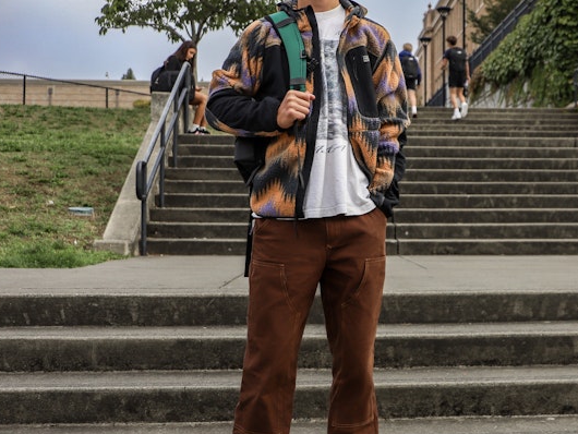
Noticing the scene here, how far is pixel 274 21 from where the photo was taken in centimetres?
276

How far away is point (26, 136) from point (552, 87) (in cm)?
1127

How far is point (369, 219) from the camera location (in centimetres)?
270

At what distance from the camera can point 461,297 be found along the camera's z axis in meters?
4.43

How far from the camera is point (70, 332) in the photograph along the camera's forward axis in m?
4.24

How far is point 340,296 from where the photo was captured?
2737mm

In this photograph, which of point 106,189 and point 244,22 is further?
point 244,22

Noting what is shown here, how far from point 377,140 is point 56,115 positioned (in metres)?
16.3

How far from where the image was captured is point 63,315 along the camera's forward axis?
14.4ft

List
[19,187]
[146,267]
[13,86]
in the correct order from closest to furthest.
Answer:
[146,267]
[19,187]
[13,86]

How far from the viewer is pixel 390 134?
2.77 m

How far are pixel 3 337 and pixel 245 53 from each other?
2189mm

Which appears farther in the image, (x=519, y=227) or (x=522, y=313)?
(x=519, y=227)

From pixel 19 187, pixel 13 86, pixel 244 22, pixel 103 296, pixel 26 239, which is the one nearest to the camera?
pixel 103 296

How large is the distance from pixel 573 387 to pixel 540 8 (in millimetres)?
16802

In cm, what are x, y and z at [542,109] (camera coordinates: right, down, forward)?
(495, -210, 1496)

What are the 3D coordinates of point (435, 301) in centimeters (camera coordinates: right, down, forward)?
(84, 48, 441)

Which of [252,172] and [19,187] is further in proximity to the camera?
[19,187]

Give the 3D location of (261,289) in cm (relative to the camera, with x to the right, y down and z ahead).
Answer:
(-9, 25, 272)

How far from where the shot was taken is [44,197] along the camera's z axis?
9735 mm

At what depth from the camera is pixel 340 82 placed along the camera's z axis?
2.76 meters

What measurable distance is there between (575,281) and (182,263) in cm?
343

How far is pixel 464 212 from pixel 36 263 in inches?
181
